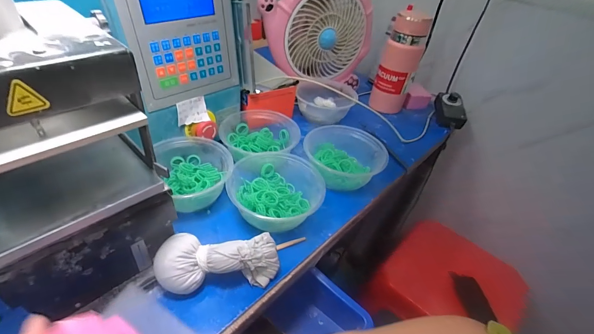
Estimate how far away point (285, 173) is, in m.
0.407
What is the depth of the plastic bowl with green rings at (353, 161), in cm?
50.8
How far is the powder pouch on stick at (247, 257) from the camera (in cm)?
35.8
